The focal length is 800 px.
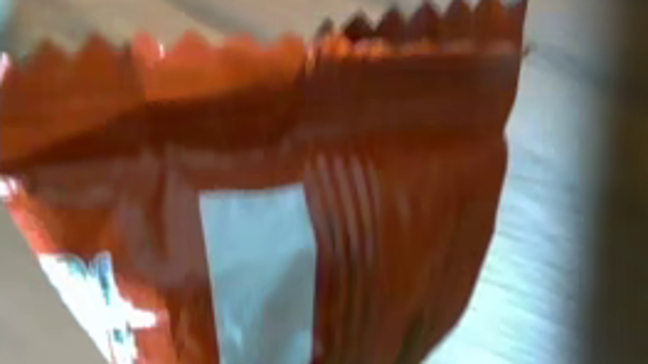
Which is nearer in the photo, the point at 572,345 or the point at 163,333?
the point at 163,333

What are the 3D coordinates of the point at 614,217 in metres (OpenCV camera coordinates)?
(0.046, 0.006, 0.132)

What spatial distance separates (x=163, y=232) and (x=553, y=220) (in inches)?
3.41

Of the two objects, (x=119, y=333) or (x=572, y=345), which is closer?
(x=119, y=333)

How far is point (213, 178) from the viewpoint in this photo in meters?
0.070

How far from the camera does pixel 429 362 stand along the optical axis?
0.543 feet

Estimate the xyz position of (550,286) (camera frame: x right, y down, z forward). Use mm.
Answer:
(39, 18, 143)

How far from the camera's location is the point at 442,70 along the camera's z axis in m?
0.079

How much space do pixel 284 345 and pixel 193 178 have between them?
0.017 meters

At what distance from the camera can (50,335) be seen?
0.257 meters

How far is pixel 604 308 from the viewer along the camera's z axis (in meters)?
0.138

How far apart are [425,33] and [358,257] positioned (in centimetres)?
2.4

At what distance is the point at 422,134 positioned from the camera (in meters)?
0.076

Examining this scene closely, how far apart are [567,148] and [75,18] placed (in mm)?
124

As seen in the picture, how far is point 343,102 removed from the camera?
2.92 inches

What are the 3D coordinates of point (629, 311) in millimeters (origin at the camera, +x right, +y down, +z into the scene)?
(50, 21, 136)

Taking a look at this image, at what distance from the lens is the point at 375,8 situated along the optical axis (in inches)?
5.68

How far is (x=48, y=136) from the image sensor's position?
0.239 feet

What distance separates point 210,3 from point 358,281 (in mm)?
110
